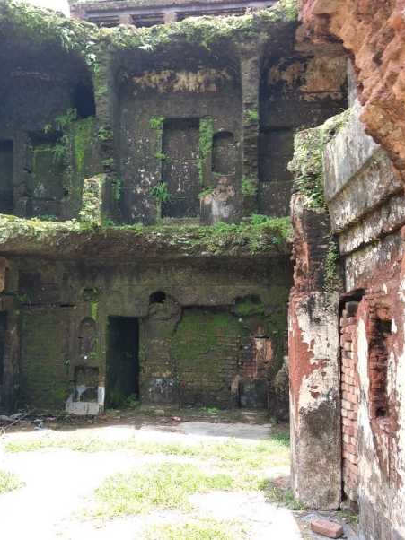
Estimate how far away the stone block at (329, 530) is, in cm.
501.6
